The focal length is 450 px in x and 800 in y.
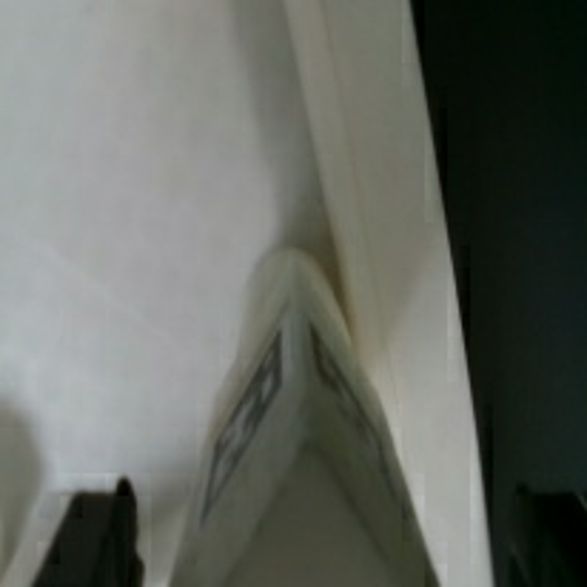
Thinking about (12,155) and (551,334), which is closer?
(12,155)

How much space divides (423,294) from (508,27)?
0.201 ft

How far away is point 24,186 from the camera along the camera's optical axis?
13.5 centimetres

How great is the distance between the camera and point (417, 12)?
139mm

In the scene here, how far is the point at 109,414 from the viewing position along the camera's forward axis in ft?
0.476

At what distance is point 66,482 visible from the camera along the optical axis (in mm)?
147

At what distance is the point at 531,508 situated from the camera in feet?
0.262

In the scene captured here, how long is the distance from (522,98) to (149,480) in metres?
0.140

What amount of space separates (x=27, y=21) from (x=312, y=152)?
0.280ft

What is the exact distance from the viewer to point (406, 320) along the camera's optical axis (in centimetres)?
12.2

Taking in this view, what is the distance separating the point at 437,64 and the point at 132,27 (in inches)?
3.66

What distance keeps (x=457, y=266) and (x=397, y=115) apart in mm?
50

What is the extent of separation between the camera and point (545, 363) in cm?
15.7

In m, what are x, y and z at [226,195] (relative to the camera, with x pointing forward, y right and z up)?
(0.140, -0.021, 0.017)

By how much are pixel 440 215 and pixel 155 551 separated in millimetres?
109

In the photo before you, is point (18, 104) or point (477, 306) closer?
point (18, 104)

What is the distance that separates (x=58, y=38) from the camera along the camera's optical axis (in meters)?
0.131

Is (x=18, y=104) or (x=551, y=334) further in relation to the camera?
(x=551, y=334)

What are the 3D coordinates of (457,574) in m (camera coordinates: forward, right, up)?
(0.133, 0.048, -0.046)

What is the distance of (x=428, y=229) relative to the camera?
119mm

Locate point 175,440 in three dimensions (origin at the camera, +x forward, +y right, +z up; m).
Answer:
(0.148, -0.039, -0.027)
